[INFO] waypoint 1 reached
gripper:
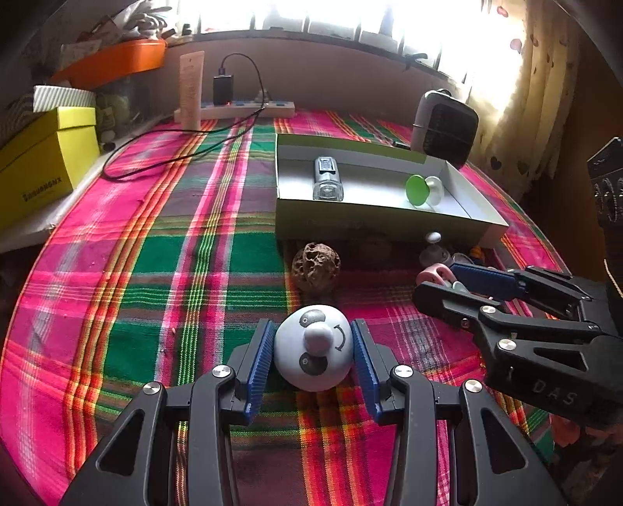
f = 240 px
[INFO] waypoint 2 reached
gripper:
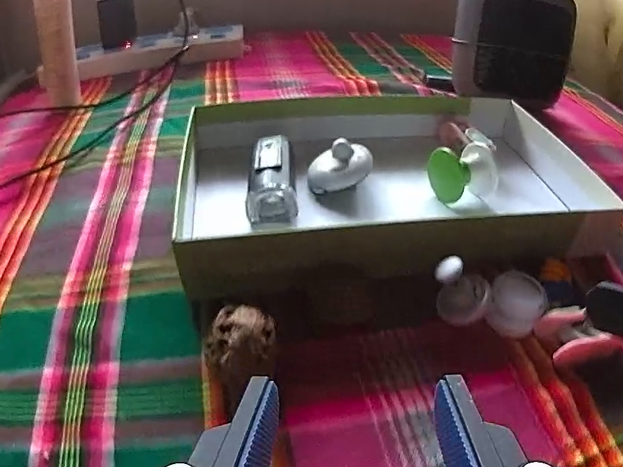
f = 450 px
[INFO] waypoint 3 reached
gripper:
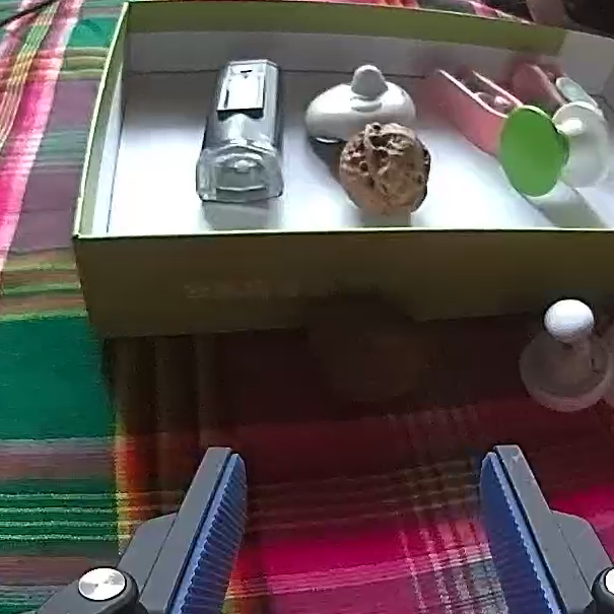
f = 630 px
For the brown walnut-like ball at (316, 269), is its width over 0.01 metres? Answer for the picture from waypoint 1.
Yes
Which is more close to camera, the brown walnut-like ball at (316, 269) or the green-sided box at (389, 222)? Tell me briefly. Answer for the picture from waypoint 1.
That would be the brown walnut-like ball.
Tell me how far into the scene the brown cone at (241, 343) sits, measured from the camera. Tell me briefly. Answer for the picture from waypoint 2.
The brown cone at (241, 343) sits about 0.153 metres away.
